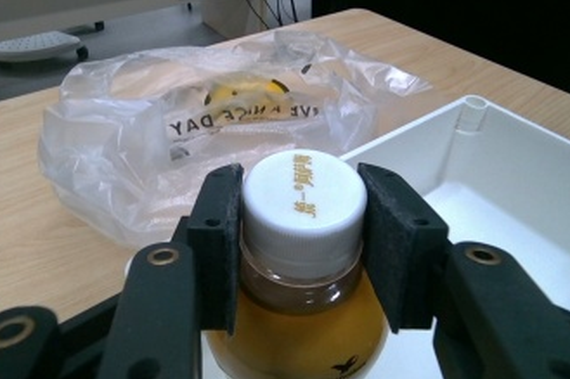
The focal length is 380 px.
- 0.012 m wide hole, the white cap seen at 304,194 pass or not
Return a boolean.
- False
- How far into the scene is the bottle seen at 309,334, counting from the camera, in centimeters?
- 9.0 cm
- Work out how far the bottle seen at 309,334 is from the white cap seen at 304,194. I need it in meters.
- 0.034 m
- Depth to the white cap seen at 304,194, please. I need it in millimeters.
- 91 mm
